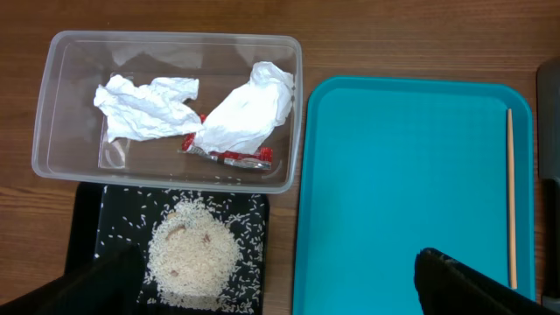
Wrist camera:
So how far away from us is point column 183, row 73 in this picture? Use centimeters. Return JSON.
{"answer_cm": 43.8}
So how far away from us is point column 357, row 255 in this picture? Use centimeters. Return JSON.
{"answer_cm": 39.0}
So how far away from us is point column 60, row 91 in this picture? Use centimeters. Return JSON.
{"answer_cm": 36.9}
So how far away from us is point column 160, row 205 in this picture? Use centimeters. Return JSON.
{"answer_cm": 41.8}
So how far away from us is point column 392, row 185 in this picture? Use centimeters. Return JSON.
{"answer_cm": 39.8}
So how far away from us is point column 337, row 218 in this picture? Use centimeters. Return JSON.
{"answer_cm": 39.8}
